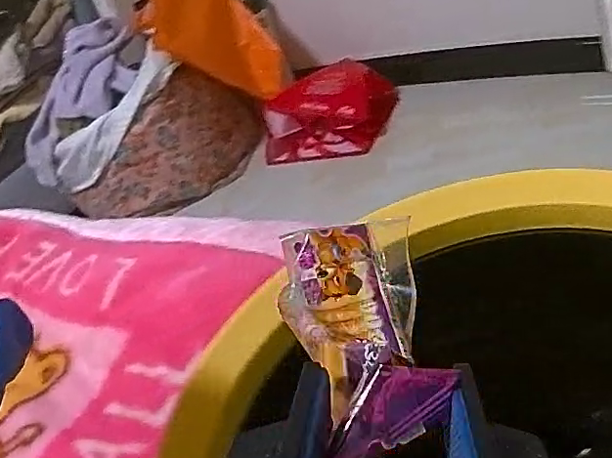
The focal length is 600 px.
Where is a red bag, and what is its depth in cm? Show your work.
Position in the image: (328, 108)
Opposite edges: (264, 117), (397, 104)
Size in pixels = √((397 - 264)² + (117 - 104)²) = 134 px
True size ≈ 35.1 cm
Distance from the camera = focal length · true size / size in pixels = 600 · 35.1 / 134 = 157.2 cm
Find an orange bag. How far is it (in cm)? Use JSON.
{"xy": [216, 35], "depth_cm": 146.2}
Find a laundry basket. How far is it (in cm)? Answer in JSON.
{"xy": [157, 143], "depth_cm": 140.6}
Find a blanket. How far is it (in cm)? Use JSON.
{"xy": [79, 318], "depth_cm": 37.7}
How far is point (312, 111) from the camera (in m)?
1.51
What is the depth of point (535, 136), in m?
1.29
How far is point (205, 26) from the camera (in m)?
1.44
